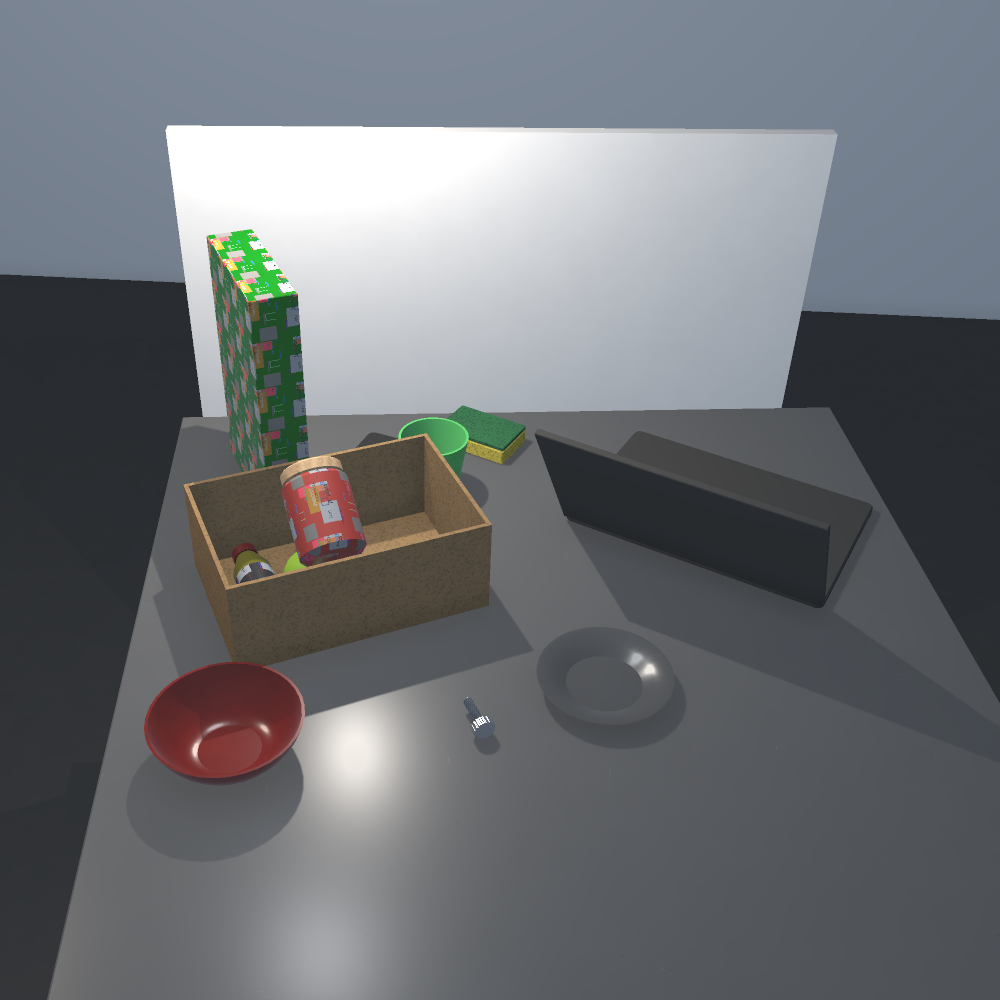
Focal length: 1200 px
Prompt: Using depth, how far is the box at (258,352) from the laptop at (709,512), in feet?
Response: 1.8

Prompt: Could you estimate how far the bowl at (224,722) is from the camera, in feet?
Response: 4.1

Prompt: depth from camera for the box at (258,352)
[feet]
Response: 4.5

